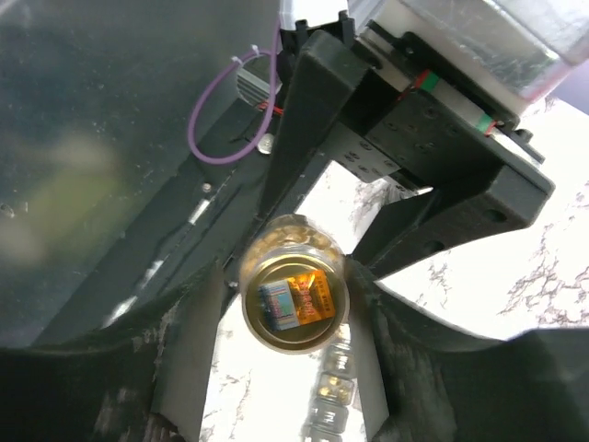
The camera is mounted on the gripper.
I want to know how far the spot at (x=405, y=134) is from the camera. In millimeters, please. About 141 mm
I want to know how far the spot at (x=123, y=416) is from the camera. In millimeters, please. About 64 mm
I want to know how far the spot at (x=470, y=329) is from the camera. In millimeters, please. About 449 mm
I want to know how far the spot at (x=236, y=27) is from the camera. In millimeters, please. About 543 mm
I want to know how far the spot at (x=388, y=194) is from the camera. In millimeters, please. About 483 mm
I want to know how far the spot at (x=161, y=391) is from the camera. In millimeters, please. About 80 mm
